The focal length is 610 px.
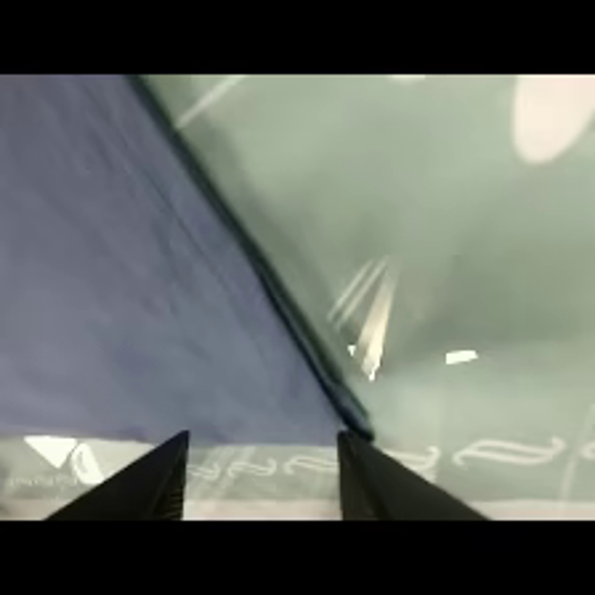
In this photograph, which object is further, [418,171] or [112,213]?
[112,213]

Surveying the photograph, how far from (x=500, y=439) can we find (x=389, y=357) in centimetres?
4.0

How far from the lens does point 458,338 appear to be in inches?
6.32

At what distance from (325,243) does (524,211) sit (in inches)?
1.98

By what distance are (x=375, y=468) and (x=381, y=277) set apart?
0.167 feet

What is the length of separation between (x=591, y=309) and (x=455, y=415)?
56mm

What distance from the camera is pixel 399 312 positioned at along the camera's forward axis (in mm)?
164

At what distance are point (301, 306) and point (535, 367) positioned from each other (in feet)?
0.215

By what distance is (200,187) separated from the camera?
0.170 m

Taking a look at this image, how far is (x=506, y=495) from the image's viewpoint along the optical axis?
0.634 feet

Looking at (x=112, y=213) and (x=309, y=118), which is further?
(x=112, y=213)

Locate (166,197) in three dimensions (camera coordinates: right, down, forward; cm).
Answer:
(-2.7, -3.9, 18.0)

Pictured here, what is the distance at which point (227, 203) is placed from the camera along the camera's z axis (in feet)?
0.556

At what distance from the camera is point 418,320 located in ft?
0.535

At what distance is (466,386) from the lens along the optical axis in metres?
0.170

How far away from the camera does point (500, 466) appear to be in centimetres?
18.5

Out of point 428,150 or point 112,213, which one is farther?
point 112,213

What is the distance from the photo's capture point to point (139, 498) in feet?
0.462

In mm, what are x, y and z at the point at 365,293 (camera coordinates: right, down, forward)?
(29, -10, 166)

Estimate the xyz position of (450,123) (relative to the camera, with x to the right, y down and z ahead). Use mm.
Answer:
(39, -42, 124)
